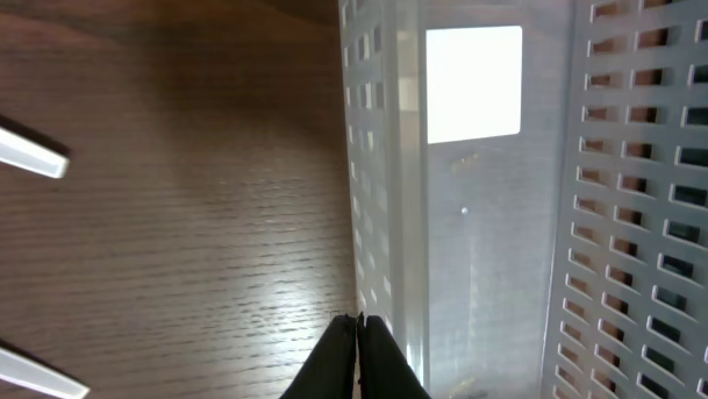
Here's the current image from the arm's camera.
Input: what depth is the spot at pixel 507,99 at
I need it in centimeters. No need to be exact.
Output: 17 centimeters
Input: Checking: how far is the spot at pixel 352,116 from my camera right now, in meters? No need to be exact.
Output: 0.15 meters
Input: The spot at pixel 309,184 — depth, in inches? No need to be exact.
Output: 6 inches
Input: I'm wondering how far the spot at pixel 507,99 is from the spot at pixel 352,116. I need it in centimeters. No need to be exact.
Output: 7 centimeters
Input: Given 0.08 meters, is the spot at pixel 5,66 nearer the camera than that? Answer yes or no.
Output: no
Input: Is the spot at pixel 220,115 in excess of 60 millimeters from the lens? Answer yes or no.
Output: yes
